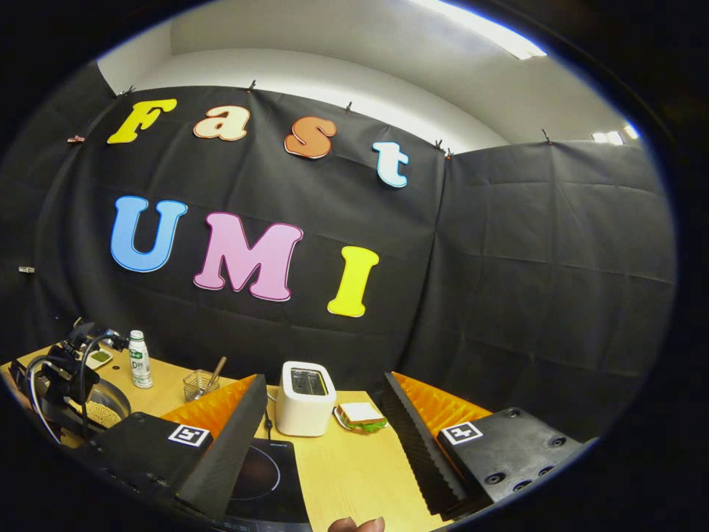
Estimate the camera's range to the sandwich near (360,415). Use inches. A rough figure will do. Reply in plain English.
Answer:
The distance from the camera to the sandwich near (360,415) is 20 inches.
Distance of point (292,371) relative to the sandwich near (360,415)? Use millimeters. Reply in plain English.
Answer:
The distance from the sandwich near (360,415) to point (292,371) is 234 millimeters.
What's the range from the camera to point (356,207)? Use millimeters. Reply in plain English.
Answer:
Along the camera's viewing axis, point (356,207) is 972 millimeters out.
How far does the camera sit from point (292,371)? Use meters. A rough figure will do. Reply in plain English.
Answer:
Point (292,371) lies at roughly 0.56 meters from the camera.
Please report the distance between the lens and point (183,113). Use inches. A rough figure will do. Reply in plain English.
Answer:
Point (183,113) is at a depth of 25 inches.
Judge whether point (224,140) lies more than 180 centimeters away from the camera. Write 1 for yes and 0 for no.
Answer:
0
